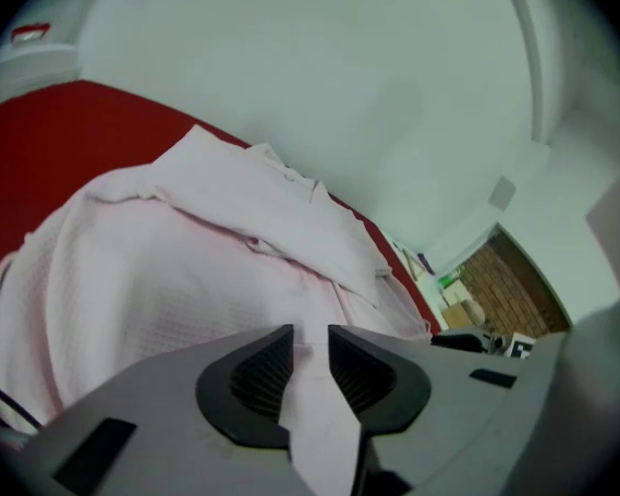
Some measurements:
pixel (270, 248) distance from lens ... 0.165 m
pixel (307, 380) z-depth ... 0.108 m
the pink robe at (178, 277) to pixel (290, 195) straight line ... 0.242 m
